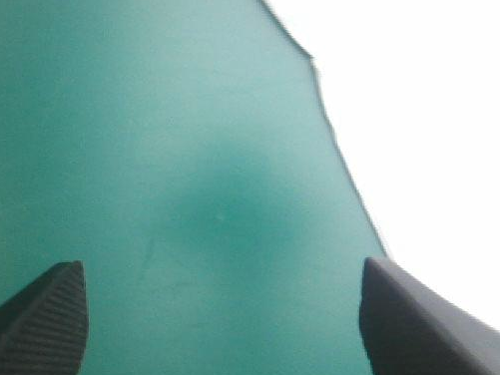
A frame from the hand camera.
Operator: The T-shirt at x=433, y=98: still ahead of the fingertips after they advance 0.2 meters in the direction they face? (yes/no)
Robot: no
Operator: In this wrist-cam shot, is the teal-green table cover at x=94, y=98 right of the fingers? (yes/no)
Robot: no
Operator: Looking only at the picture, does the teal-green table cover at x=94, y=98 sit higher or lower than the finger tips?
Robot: higher
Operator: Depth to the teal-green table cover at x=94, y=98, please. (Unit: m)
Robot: 0.243 meters
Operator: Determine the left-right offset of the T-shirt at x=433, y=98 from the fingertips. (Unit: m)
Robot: right by 0.105 meters
